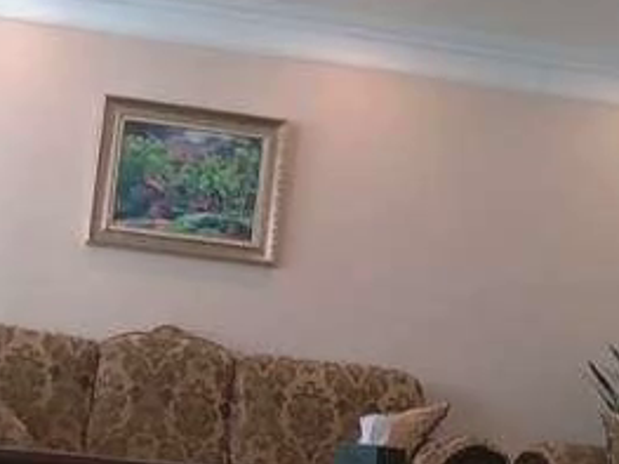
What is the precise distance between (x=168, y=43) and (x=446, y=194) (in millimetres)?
1369

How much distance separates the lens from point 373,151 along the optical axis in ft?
13.51

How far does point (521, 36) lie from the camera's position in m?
4.32

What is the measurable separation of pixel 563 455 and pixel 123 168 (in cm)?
214.2

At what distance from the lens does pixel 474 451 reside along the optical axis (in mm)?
2902

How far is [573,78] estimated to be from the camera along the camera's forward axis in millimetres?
4386

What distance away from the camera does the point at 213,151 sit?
397.0 cm

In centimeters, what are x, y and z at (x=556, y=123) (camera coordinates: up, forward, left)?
(47.5, 432.3, -110.7)

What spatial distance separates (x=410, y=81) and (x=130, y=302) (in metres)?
1.59

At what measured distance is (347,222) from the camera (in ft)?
13.18

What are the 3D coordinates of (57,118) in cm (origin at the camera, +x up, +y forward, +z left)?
(46.9, 388.2, 105.9)

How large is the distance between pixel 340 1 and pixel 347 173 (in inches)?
29.02

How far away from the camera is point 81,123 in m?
3.90

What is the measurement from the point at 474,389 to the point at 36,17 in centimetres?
244.5

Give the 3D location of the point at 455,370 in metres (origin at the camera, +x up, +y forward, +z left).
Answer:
(-0.599, 3.946, -0.620)

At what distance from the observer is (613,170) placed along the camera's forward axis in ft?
14.17

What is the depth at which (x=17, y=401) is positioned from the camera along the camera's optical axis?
10.694 ft

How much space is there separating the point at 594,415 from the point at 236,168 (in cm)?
187.3
